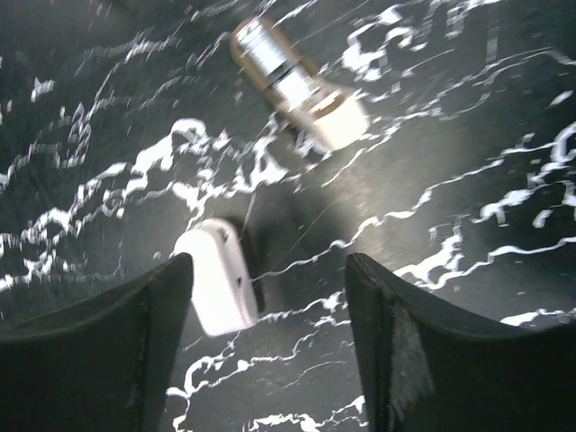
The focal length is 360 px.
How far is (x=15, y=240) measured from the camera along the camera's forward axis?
0.742 feet

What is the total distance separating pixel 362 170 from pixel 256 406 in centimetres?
16.1

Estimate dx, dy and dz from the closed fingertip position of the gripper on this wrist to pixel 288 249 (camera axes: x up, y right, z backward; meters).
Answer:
(-0.002, 0.008, -0.066)

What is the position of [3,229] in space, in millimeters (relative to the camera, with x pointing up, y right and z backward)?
(-7, -184, -226)

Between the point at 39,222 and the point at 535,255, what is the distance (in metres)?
0.306

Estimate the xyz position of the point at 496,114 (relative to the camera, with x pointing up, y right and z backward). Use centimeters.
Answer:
(6.0, 12.0, -20.2)

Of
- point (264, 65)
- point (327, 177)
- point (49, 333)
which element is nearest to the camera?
point (49, 333)

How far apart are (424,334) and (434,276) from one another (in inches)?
6.02

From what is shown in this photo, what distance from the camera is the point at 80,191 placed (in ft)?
0.725

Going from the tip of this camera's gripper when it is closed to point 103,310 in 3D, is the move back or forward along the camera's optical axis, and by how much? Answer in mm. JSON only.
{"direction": "back", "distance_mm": 66}

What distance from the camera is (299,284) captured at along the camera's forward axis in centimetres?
21.6

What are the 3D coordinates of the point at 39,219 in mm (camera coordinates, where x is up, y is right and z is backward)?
(0, -160, -224)

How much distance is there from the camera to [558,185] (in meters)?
0.202

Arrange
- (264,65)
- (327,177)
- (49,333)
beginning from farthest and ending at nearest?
(327,177), (264,65), (49,333)

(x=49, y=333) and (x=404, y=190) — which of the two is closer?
(x=49, y=333)

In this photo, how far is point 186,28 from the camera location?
210 millimetres

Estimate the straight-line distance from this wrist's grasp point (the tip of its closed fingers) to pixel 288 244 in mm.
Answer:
66

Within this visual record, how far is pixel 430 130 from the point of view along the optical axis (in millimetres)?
205

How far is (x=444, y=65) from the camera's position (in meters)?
0.202

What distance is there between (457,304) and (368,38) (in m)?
0.165

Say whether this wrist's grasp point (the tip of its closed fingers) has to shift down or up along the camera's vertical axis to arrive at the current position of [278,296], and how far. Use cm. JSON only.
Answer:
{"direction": "down", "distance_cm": 3.1}

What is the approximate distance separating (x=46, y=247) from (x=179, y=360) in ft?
0.368

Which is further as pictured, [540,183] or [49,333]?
[540,183]

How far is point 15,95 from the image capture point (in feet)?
0.720

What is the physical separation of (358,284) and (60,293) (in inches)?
7.95

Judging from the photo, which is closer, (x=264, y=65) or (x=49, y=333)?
(x=49, y=333)

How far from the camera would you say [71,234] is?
223 millimetres
